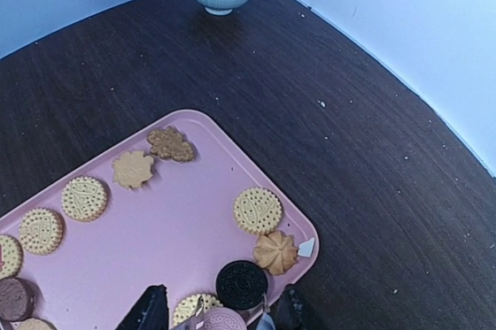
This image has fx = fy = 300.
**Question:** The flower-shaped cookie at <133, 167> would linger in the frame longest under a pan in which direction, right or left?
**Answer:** left

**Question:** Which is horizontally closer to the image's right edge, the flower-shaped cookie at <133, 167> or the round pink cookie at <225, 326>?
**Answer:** the round pink cookie

